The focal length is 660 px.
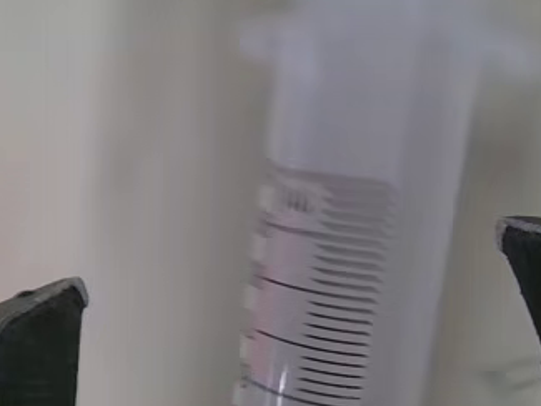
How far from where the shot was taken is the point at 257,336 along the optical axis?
0.108 meters

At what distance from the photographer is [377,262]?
105 mm

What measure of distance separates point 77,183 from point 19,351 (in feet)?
0.235

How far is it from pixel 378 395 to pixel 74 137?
8.4 cm

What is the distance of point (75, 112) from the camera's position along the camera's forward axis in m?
0.142

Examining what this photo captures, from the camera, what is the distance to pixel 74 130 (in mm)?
143

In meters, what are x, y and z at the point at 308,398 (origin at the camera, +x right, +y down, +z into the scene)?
(0.006, 0.032, 0.105)

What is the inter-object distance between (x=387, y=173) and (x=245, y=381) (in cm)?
4.1

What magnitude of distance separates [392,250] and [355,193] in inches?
0.43

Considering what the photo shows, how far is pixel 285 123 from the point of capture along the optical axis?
10.7 cm

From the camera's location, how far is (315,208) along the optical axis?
0.105m

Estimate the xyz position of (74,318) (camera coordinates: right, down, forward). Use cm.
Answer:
(-3.0, 1.8, 9.7)

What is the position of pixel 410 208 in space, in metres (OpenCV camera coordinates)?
(0.022, 0.001, 0.106)

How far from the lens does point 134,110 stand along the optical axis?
13.9 centimetres

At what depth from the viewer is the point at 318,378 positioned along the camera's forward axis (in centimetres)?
10.5

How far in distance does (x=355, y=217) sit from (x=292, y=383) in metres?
0.029

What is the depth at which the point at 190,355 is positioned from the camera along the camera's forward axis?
13.7 centimetres
